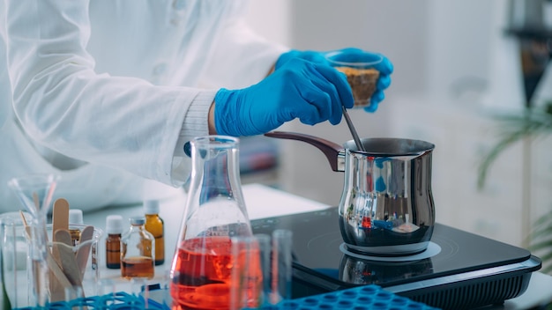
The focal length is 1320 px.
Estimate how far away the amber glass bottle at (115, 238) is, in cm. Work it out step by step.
Endpoints: (114, 214), (114, 269)
Actual size ≈ 6.1 cm
Apparent size = 269 − 214 = 55 px
Depth = focal length × actual size ÷ apparent size = 1320 × 6.1 ÷ 55 = 146.4 cm
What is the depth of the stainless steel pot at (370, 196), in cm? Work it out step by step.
Endpoints: (265, 134), (426, 247)
Actual size ≈ 19.8 cm
Apparent size = √((426 − 265)² + (247 − 134)²) = 197 px
Depth = focal length × actual size ÷ apparent size = 1320 × 19.8 ÷ 197 = 132.7 cm
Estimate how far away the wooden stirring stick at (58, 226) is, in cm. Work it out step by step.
Endpoints: (63, 198), (59, 300)
Actual size ≈ 9.8 cm
Apparent size = √((63 − 59)² + (300 − 198)²) = 102 px
Depth = focal length × actual size ÷ apparent size = 1320 × 9.8 ÷ 102 = 126.8 cm
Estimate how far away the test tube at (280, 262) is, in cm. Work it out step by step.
Endpoints: (281, 229), (279, 301)
Actual size ≈ 6.3 cm
Apparent size = √((281 − 279)² + (301 − 229)²) = 72 px
Depth = focal length × actual size ÷ apparent size = 1320 × 6.3 ÷ 72 = 115.5 cm
